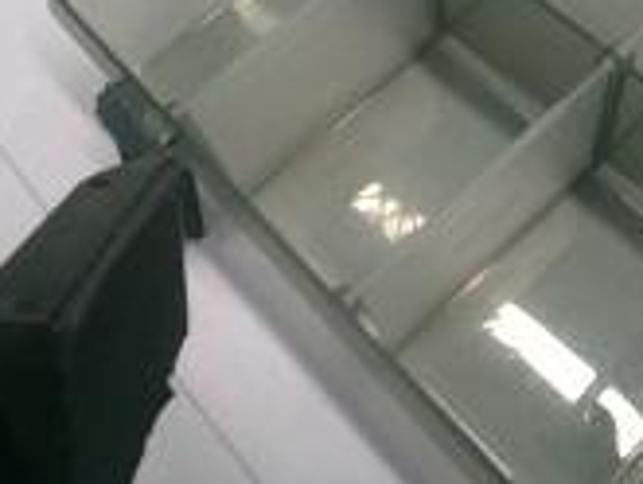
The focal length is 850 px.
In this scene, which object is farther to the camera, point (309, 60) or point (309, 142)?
point (309, 142)

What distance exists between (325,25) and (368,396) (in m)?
0.07

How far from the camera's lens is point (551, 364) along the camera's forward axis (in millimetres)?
166

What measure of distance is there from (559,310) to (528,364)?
1.3 cm

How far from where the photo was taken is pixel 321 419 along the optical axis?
0.565 feet

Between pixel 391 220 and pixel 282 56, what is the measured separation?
4.4 centimetres

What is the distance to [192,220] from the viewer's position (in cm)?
18.2

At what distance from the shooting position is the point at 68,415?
70 mm

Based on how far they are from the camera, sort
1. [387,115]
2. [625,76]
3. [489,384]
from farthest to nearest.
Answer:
1. [387,115]
2. [489,384]
3. [625,76]

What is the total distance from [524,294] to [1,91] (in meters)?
0.14

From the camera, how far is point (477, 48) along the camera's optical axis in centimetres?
18.7

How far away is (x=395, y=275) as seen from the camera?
140 millimetres

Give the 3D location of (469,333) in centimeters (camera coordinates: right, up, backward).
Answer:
(3.0, -1.8, -17.1)

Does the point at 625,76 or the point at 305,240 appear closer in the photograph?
the point at 625,76

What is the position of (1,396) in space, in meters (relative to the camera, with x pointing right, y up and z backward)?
(-0.025, -0.012, -0.070)

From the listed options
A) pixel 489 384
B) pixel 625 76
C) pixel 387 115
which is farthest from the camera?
pixel 387 115

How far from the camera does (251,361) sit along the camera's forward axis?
0.18m

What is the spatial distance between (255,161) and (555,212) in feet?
0.21

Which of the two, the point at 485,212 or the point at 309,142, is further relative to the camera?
the point at 309,142

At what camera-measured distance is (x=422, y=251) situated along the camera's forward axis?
0.14 m

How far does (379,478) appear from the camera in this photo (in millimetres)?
166

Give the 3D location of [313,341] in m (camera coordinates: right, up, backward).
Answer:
(-0.001, -0.020, -0.178)

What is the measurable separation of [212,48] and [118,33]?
0.079ft
